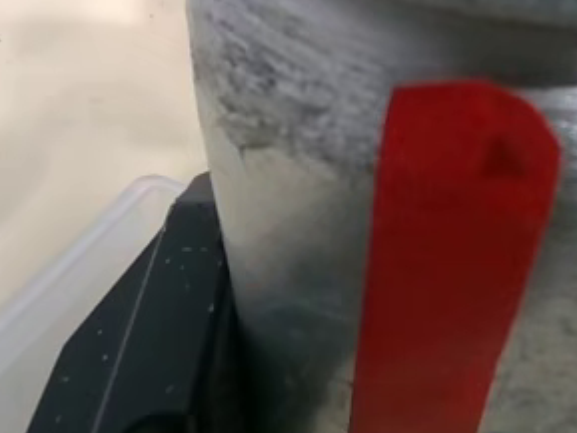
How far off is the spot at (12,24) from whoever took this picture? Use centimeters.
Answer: Roughly 37.5 centimeters from the viewpoint.
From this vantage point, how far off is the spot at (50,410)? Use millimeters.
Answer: Looks like 64 millimeters.
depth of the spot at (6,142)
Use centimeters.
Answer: 31.4 centimeters, roughly.
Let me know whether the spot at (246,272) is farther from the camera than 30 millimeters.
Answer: Yes
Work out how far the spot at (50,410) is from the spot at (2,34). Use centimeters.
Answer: About 33.9 centimeters, straight-line.
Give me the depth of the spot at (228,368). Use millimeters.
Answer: The camera is 68 millimeters from the spot at (228,368).
